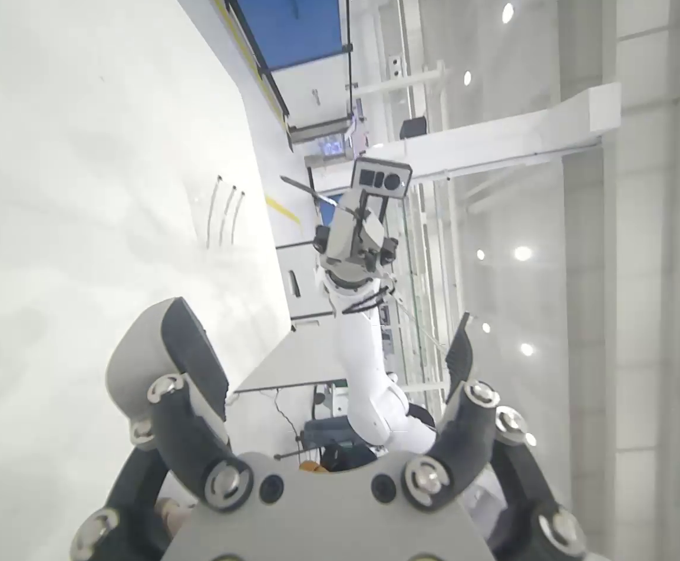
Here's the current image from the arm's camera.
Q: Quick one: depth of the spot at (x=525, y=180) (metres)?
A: 3.38
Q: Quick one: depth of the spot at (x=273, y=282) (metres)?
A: 0.63
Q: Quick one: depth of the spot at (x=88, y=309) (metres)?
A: 0.19
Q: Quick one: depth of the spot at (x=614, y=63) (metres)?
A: 2.25
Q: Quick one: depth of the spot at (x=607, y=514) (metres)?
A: 2.64
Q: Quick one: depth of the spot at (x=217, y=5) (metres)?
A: 1.82
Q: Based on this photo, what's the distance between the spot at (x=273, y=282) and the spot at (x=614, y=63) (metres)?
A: 3.39
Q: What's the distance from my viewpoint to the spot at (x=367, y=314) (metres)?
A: 0.43
